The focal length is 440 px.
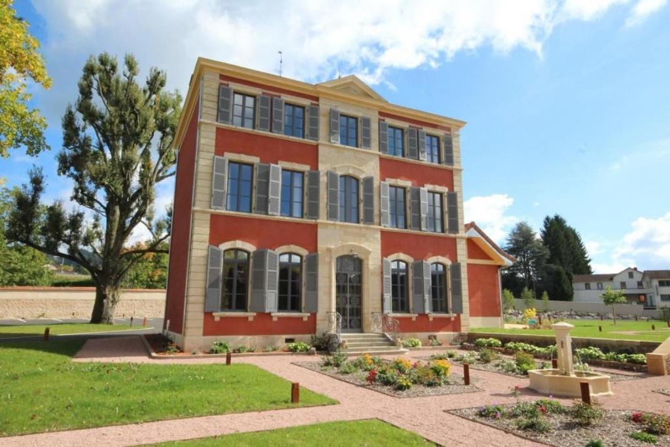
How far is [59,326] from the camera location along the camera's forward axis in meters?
23.2

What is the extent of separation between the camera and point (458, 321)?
19.2 m

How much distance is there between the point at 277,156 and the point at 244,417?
11614mm

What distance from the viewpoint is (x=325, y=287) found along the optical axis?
16.6 metres

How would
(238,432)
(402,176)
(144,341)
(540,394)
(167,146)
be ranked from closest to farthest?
(238,432)
(540,394)
(144,341)
(402,176)
(167,146)

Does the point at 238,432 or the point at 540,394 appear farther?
the point at 540,394

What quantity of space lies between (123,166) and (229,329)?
48.6ft

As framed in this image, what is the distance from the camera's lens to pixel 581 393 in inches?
323

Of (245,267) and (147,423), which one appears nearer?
(147,423)

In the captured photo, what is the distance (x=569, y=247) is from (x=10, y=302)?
219 ft

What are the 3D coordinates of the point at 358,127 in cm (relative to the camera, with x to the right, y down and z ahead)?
(103, -410, 1873)

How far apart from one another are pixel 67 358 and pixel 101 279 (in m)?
15.3

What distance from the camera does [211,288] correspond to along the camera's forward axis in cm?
1455

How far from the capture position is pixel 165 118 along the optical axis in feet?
88.1

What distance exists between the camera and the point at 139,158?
1000 inches

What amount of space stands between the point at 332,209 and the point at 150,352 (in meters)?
8.18

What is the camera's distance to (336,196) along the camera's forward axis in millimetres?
17500

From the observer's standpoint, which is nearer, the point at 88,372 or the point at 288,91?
the point at 88,372

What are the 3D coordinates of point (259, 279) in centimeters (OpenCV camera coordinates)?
(-265, 195, 1530)

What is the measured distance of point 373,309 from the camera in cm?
1736

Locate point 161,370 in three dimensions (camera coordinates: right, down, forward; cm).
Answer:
(-404, 342, 1014)

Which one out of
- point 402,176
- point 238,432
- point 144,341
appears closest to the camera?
point 238,432

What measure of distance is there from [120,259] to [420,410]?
23.8 m
